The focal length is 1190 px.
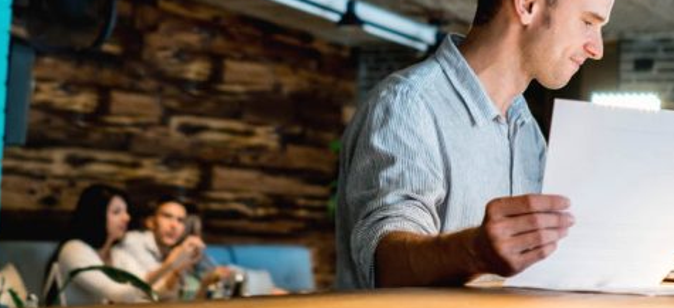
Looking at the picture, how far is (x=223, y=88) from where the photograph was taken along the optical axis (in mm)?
8140

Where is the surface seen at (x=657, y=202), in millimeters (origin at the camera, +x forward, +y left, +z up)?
(1445, -392, -59)

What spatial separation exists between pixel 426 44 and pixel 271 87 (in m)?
1.23

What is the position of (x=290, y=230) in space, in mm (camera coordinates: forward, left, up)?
(8803, 344, -564)

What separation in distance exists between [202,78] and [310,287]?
61.7 inches

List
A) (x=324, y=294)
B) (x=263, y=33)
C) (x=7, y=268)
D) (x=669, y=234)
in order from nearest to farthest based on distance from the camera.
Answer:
(x=324, y=294) → (x=669, y=234) → (x=7, y=268) → (x=263, y=33)

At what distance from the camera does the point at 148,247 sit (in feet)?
19.9

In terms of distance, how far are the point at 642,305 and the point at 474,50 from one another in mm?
986

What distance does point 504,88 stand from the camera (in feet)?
6.75

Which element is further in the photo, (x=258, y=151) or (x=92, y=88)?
(x=258, y=151)

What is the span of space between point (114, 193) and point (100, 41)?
5.19ft

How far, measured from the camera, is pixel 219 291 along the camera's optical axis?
508 cm

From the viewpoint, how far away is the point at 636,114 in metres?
1.41

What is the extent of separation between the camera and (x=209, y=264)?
6304mm

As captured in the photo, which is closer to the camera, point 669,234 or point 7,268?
point 669,234

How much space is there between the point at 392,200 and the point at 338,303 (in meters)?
0.64

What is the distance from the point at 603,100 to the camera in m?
8.75

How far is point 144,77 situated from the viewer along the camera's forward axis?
754 cm

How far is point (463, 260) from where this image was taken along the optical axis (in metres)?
1.47

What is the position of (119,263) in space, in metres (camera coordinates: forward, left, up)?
(5.75, 1.04, -0.52)

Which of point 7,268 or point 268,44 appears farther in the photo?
point 268,44

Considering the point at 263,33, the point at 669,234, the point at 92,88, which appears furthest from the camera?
the point at 263,33

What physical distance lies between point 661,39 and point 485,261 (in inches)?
298
